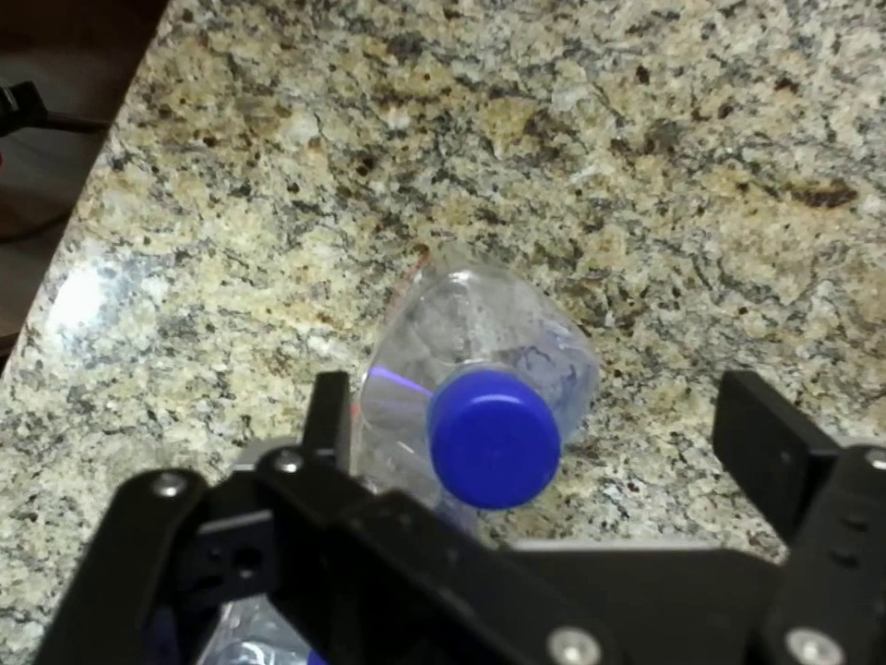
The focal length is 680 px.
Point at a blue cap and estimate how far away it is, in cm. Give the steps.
Position in the image: (491, 421)
Endpoints: (483, 369), (505, 507)
Size in pixels = √((505 - 483)² + (507 - 369)²) = 140 px
Physical size ≈ 3.2 cm
Depth = focal length · physical size / size in pixels = 680 · 3.2 / 140 = 15.5 cm
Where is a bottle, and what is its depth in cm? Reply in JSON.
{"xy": [483, 375], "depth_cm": 16.0}
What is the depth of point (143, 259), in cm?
32.4
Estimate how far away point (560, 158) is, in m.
0.31
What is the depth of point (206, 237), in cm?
32.2
